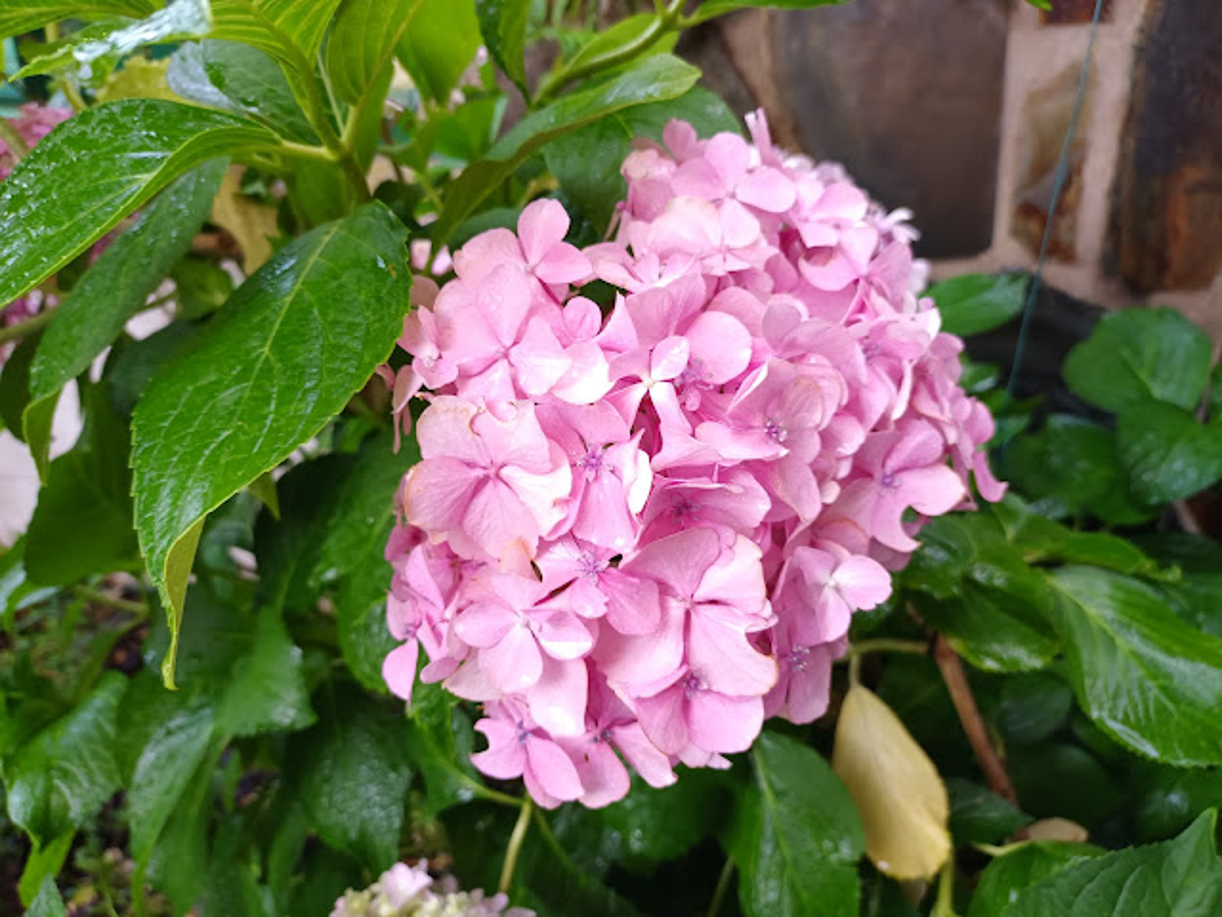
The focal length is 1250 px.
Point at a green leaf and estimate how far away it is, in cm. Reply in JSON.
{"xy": [262, 381], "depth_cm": 28.6}
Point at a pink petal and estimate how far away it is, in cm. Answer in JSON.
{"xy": [560, 698], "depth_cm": 28.8}
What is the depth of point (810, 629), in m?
0.311
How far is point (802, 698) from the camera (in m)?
0.323
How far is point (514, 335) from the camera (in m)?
0.300
